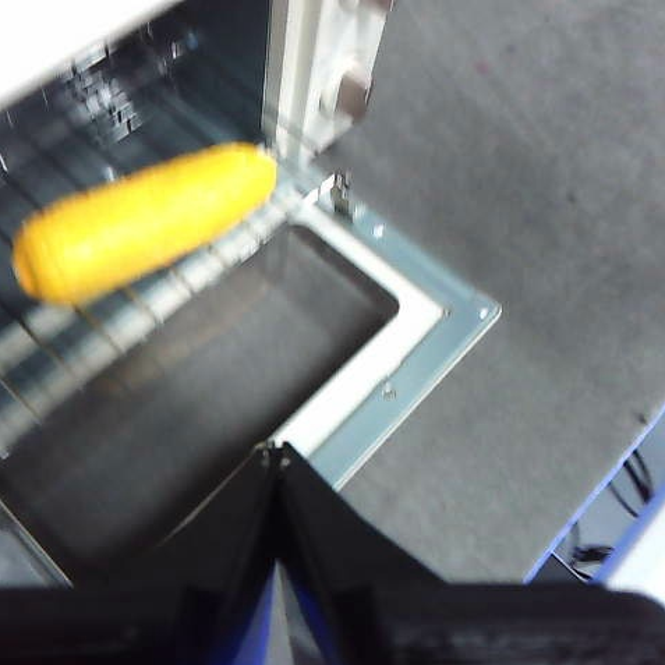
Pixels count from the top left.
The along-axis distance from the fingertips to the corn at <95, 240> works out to 16.7 centimeters.
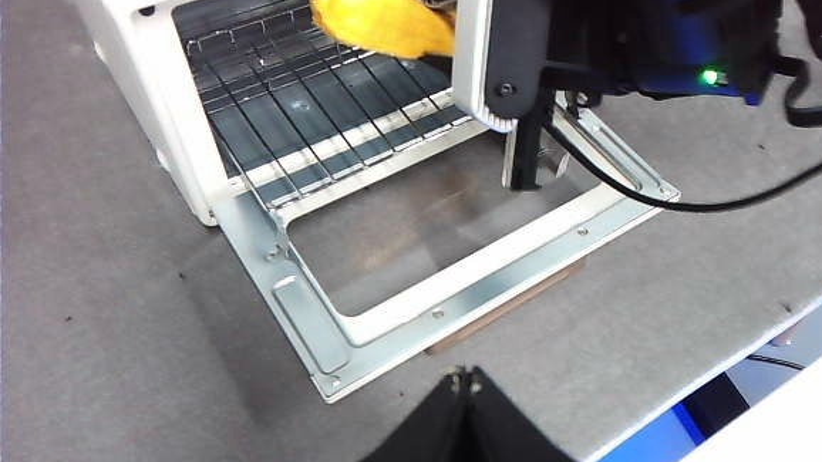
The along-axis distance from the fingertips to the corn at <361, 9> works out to 18.0 centimeters.
